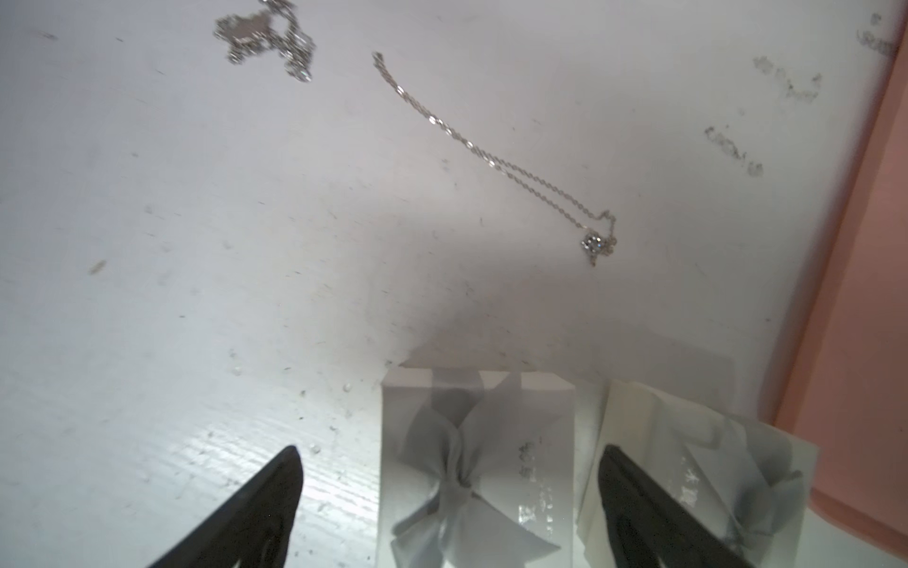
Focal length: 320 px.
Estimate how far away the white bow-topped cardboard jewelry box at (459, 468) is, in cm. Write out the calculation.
True size ≈ 7.1 cm
Opposite edges: (381, 467), (572, 471)
Apparent size = √((572 - 381)² + (471 - 467)²) = 191 px
Depth = focal length · true size / apparent size = 320 · 7.1 / 191 = 11.9 cm
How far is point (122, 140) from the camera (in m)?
0.15
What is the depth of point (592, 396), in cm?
16.0
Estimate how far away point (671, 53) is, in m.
0.18
